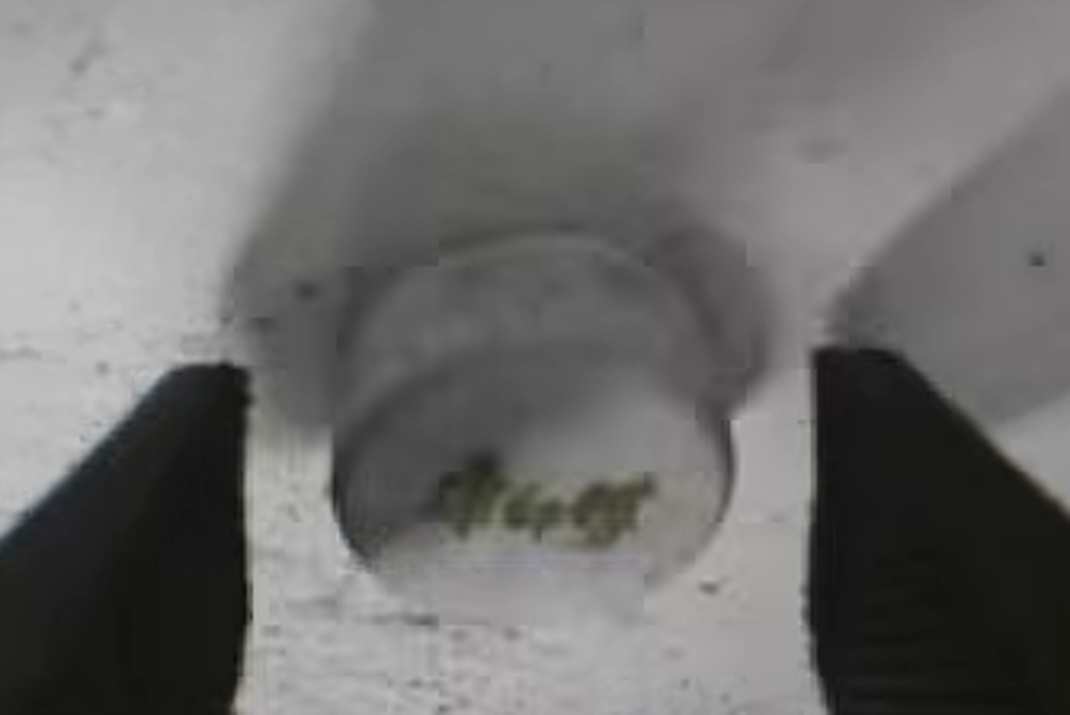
Jaw opening for the white-grey cap at (x=533, y=466)? A rough figure will do.
=> 3 cm
Depth estimate for the white-grey cap at (x=533, y=466), please. A rough figure will do.
=> 10 cm
